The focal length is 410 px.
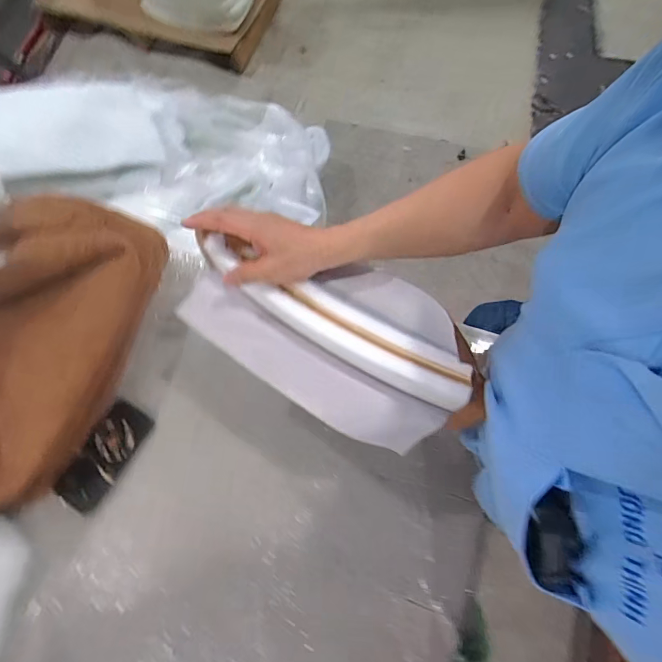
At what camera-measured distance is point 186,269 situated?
2.428 ft

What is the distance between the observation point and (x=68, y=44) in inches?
64.02

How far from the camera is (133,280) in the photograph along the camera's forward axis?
2.116 feet

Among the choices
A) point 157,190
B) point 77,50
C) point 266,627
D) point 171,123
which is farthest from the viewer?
point 77,50

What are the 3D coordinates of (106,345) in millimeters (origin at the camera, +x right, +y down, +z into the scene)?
(-344, 23, 631)

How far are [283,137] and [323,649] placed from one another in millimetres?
1369

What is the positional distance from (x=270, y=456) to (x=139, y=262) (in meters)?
0.370

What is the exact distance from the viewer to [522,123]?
1.788 m

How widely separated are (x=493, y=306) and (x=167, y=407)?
1.933 ft

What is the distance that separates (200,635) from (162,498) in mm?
197

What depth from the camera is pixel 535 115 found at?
1.651 meters

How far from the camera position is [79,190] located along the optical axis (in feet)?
3.573

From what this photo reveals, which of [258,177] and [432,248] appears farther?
[258,177]

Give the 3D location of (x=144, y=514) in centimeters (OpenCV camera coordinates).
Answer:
(-28.3, 28.0, 62.7)

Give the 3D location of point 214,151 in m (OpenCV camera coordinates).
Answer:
(-0.392, -0.601, 1.380)

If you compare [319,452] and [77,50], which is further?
[77,50]

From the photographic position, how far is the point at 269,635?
58.0 centimetres

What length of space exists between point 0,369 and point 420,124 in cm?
169.7

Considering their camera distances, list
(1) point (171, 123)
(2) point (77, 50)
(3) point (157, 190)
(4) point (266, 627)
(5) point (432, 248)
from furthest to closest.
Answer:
(2) point (77, 50)
(1) point (171, 123)
(3) point (157, 190)
(4) point (266, 627)
(5) point (432, 248)

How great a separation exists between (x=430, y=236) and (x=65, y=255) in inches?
21.34

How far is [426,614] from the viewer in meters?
0.568

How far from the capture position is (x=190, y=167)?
1.305 meters

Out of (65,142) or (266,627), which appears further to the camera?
(65,142)
